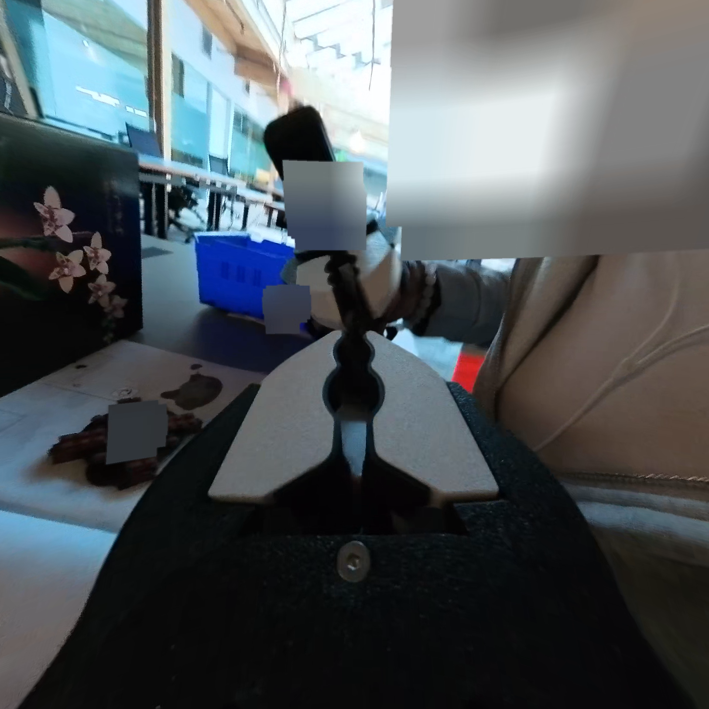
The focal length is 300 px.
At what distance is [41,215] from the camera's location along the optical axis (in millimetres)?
217

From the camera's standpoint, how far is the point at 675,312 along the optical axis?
0.136 metres

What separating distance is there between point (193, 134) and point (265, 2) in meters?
2.016

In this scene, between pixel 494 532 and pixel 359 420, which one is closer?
pixel 494 532

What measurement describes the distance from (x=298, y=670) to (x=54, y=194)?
0.325 meters

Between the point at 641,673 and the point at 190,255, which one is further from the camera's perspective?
the point at 190,255

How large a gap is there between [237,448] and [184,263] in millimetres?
694

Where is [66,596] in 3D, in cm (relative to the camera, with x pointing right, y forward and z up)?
(-13.2, 13.6, -11.1)

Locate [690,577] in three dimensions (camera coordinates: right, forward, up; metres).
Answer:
(0.111, 0.098, -0.074)

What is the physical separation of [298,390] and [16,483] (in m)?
0.210

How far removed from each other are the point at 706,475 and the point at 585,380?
2.55 inches

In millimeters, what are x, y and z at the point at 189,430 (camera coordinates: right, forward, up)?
(-133, 240, -61)

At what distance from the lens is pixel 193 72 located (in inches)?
176.67

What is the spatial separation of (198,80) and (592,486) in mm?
6721

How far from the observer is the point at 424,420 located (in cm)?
8.1

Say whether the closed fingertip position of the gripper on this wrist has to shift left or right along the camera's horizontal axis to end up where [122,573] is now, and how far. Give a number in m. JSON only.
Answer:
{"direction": "left", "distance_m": 0.041}

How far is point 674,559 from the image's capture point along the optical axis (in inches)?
4.05

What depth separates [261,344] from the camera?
1.365 ft

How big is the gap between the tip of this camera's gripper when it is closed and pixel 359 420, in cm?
19.6

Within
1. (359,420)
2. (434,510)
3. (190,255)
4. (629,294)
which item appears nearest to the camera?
(434,510)

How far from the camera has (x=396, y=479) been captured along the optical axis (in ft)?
0.223

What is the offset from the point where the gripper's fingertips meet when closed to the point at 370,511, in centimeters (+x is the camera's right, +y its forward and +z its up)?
(1.1, 6.8, -12.1)

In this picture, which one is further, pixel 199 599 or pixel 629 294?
pixel 629 294

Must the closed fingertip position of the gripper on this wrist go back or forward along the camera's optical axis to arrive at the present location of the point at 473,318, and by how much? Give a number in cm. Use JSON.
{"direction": "forward", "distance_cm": 18.2}

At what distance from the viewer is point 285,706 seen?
0.037 metres

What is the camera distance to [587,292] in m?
0.191

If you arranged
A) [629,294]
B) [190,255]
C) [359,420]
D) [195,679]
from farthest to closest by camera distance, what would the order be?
[190,255] → [359,420] → [629,294] → [195,679]
